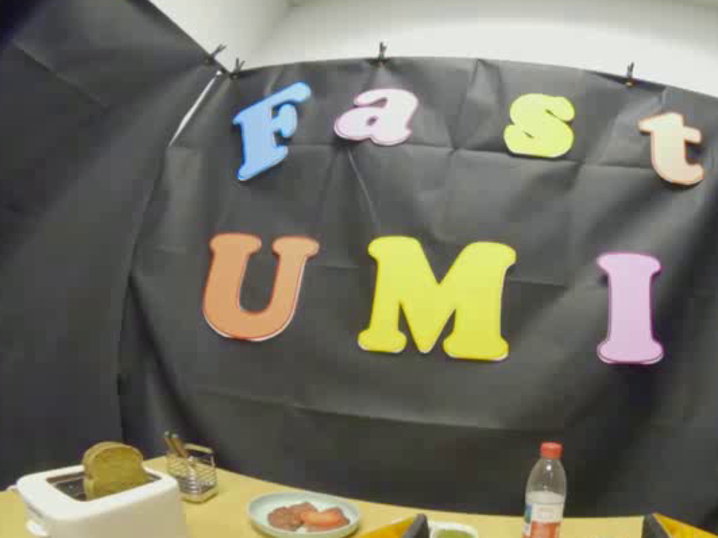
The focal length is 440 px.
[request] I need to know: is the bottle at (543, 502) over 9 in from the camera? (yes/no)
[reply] Yes
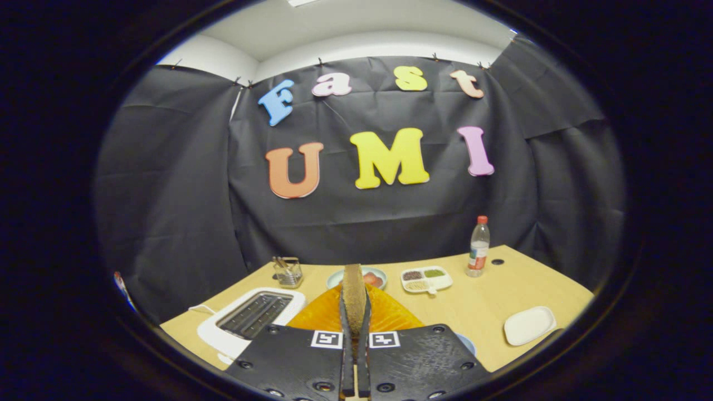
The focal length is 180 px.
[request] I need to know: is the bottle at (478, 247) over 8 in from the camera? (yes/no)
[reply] Yes
